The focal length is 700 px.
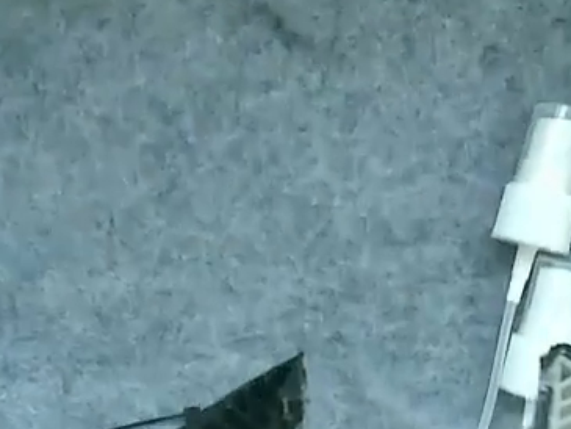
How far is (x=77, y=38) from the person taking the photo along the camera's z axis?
0.821 feet

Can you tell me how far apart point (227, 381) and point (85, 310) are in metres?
0.056

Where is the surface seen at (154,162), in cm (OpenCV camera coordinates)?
(-4.4, -1.7, 24.4)

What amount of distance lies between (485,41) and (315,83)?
0.180ft

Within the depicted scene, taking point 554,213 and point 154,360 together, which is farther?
point 154,360

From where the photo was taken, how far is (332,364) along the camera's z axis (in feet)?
0.754

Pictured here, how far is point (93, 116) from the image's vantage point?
249 mm

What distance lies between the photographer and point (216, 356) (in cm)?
23.8

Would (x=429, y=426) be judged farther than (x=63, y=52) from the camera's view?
No

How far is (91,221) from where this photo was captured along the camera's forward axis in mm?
248

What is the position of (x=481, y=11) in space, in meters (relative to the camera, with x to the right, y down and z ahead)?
(0.061, -0.062, 0.222)

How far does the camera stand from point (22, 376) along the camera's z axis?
0.253 meters

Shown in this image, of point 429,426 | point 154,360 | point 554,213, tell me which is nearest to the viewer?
point 554,213

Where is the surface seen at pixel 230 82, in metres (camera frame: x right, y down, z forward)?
(-0.018, -0.043, 0.239)

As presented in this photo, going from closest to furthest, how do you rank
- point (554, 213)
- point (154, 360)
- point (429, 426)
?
point (554, 213)
point (429, 426)
point (154, 360)

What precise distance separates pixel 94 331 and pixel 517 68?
165 mm

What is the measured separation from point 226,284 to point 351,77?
7.9 cm

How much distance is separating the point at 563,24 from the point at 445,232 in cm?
7.2

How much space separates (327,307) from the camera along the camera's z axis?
9.07 inches

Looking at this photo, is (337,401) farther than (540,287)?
Yes

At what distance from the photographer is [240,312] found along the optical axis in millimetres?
237

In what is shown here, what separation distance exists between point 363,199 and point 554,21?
0.079m

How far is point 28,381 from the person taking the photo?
253 millimetres
